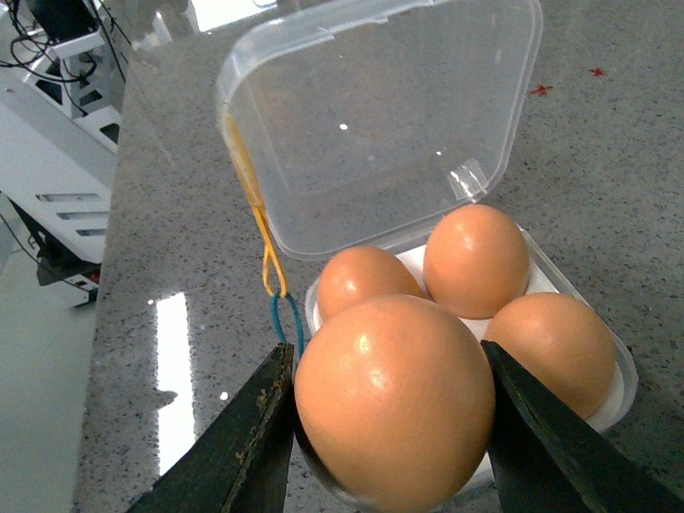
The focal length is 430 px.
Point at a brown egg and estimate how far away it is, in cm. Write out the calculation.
Location: (395, 384)
Endpoints: (323, 325), (471, 474)
Apparent span = sqrt((471 - 323)^2 + (474 - 325)^2) = 210 px
Real span ≈ 3.9 cm
Distance = focal length * real span / apparent span = 430 * 3.9 / 210 = 8.0 cm
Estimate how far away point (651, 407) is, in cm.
16.5
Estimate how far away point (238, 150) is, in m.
0.130
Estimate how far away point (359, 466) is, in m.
0.075
